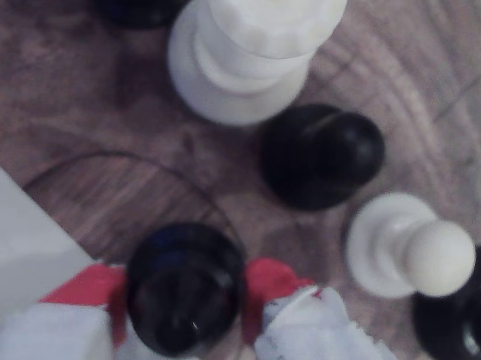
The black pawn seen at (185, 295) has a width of 0.018 meters.
